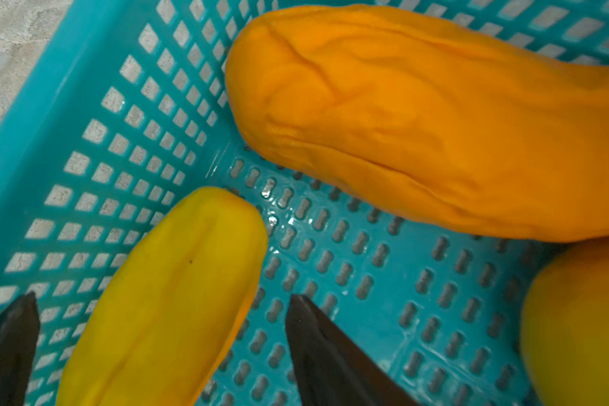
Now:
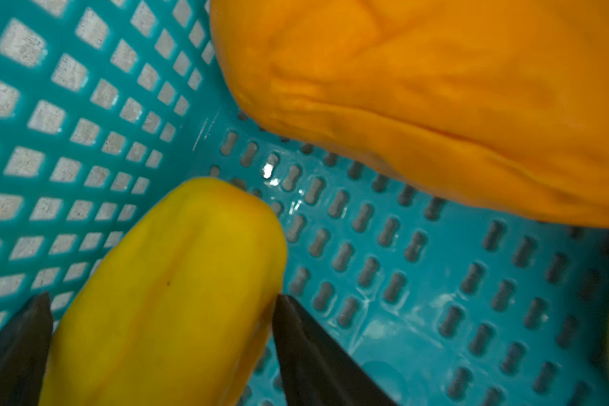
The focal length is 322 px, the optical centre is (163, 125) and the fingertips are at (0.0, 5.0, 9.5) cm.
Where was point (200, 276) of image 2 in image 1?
[213, 259]
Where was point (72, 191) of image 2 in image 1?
[124, 195]
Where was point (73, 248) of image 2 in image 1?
[120, 240]
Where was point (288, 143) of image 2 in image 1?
[283, 171]
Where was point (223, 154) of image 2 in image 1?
[231, 177]
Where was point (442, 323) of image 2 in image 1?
[401, 316]
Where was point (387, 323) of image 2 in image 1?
[359, 315]
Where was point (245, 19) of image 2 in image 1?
[249, 83]
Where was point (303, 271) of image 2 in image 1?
[293, 272]
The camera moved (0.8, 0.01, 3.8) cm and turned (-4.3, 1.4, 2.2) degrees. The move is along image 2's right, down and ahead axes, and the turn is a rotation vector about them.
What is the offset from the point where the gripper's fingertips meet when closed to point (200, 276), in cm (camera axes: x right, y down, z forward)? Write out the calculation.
In image 1: (213, 259)
Lens distortion: small
Corrected for the turn = (213, 259) rotated by (4.3, -1.4, -2.2) degrees = (208, 229)
Disparity in y = 229 - 276 = -47 px
Pixels from centre = 229 - 125 = 104 px
Depth = (focal length * move down - pixels from centre * move ahead) / disparity = (322 * 0.01 - 104 * 3.8) / (-47) = (3.22 - 395.2) / (-47) = -391.98 / (-47) = 8.3 cm
Right of the camera ~ 1.0 cm
Down from the camera ~ 3.7 cm
Offset = (right, down, depth) - fingertips = (1.0, 3.7, 8.3) - (0.0, 5.0, 9.5) = (1.0, -1.3, -1.2) cm
If I closed now, would that point be between the fingertips? maybe
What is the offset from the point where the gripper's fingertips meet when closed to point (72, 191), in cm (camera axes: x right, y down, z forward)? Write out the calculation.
In image 1: (124, 195)
Lens distortion: small
Corrected for the turn = (124, 195) rotated by (4.3, -1.4, -2.2) degrees = (119, 172)
Disparity in x = 119 - 72 = 47 px
Pixels from centre = 119 - 163 = -44 px
Depth = (focal length * move right - pixels from centre * move ahead) / disparity = (322 * 0.8 - (-44) * 3.8) / 47 = (257.6 - (-167.2)) / 47 = 424.8 / 47 = 9.0 cm
Right of the camera ~ -2.6 cm
Down from the camera ~ 1.7 cm
Offset = (right, down, depth) - fingertips = (-2.6, 1.7, 9.0) - (0.0, 5.0, 9.5) = (-2.6, -3.3, -0.5) cm
If I closed now, would that point be between the fingertips? no
